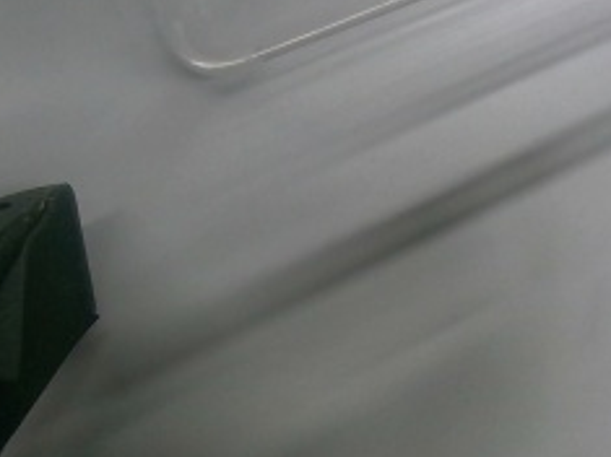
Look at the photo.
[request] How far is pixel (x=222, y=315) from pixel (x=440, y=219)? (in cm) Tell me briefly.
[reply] Looks like 4.5 cm.
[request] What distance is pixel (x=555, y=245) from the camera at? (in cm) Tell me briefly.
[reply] 11.4 cm or so.
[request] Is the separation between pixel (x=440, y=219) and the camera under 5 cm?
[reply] No.
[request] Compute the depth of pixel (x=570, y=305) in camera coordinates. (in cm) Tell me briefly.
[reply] Roughly 11.5 cm.
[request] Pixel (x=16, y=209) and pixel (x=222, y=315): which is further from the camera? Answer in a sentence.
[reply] Pixel (x=222, y=315) is the farther one.
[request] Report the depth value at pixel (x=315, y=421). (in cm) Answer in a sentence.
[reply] It's 10.6 cm away.
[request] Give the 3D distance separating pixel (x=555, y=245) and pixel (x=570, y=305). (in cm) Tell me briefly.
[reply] Straight line: 1.3 cm.
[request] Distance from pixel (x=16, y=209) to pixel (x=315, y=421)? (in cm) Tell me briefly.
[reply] Just about 6.3 cm.
